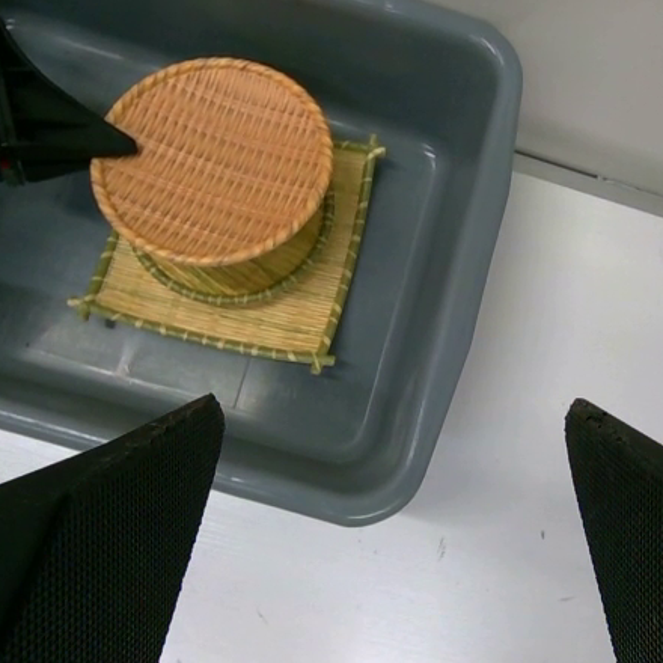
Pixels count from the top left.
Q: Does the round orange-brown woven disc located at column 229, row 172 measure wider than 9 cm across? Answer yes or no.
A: Yes
